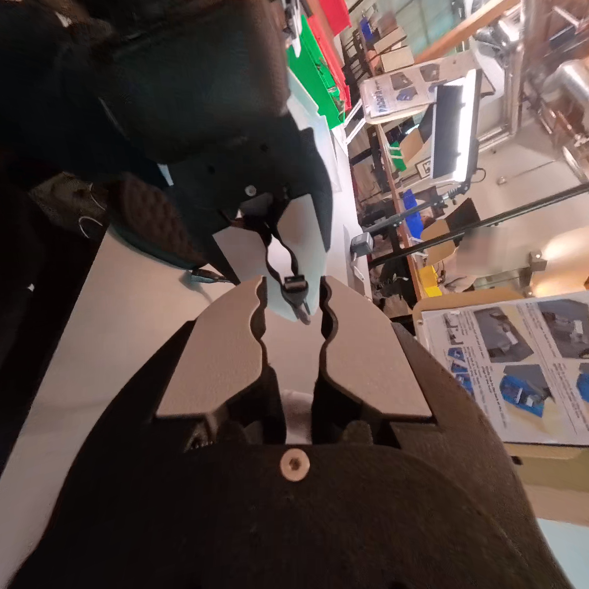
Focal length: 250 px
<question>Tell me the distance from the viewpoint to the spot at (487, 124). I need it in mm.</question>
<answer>It's 4796 mm away.</answer>
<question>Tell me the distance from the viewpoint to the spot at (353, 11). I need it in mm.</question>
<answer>It's 4484 mm away.</answer>
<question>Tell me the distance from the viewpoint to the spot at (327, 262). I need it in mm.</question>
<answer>It's 648 mm away.</answer>
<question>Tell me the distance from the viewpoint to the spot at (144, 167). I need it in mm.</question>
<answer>It's 254 mm away.</answer>
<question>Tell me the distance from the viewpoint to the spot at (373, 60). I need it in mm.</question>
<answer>It's 3076 mm away.</answer>
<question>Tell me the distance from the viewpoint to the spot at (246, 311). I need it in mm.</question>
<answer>It's 98 mm away.</answer>
